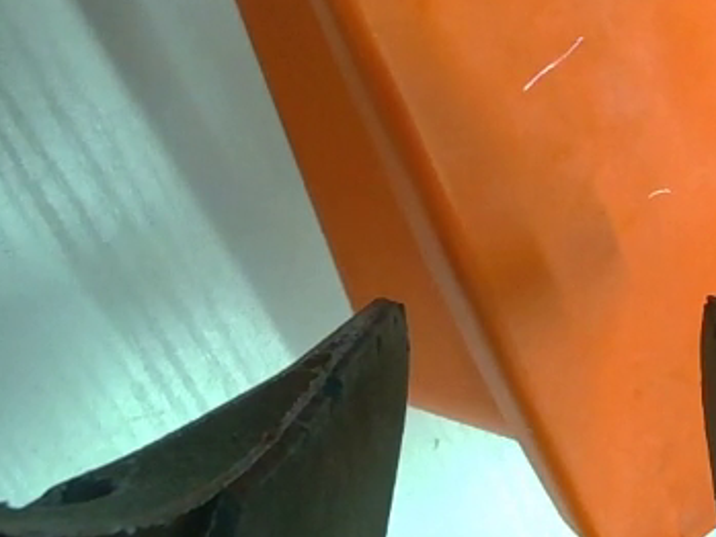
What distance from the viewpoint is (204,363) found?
0.629ft

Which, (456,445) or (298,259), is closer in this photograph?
(298,259)

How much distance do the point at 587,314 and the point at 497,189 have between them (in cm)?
2.9

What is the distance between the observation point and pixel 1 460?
0.173 meters

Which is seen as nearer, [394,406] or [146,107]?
[394,406]

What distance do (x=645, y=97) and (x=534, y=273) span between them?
0.035 metres

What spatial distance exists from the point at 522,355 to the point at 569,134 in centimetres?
3.7

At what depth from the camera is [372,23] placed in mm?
121

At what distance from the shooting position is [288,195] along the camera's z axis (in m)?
0.198

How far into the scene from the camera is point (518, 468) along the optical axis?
245 mm

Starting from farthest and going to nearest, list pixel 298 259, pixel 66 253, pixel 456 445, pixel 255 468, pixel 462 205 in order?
pixel 456 445 > pixel 298 259 > pixel 66 253 > pixel 462 205 > pixel 255 468

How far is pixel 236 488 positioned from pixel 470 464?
165 mm

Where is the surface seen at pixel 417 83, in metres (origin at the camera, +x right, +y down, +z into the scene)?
(0.008, -0.026, 0.125)

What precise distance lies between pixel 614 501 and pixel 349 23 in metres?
0.098

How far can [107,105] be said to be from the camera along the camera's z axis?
17.6cm

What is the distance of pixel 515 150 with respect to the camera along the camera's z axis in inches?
5.24

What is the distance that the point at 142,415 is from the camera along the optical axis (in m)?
0.186

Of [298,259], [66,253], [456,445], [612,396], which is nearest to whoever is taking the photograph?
[612,396]

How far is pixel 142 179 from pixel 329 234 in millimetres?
40

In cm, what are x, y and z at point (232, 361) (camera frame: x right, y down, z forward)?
(-2.4, 1.9, 19.5)

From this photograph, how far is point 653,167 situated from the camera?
0.144m

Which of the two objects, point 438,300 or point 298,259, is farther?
point 298,259

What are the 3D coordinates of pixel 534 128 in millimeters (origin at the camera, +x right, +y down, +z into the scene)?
(27, -22, 133)
